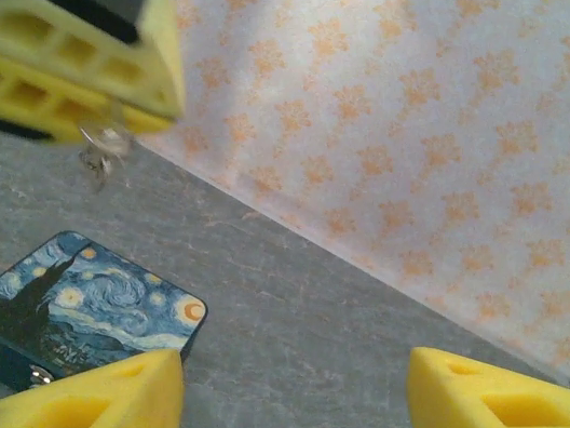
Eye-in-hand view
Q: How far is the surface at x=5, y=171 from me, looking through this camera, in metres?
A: Approximately 0.568 m.
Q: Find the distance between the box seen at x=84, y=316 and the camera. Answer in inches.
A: It's about 14.8 in away.
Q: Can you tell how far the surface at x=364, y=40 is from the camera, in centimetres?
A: Roughly 56.1 cm from the viewpoint.
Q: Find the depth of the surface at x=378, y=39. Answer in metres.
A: The camera is 0.555 m from the surface at x=378, y=39.
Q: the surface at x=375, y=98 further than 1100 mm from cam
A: No.
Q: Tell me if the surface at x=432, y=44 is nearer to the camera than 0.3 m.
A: No.
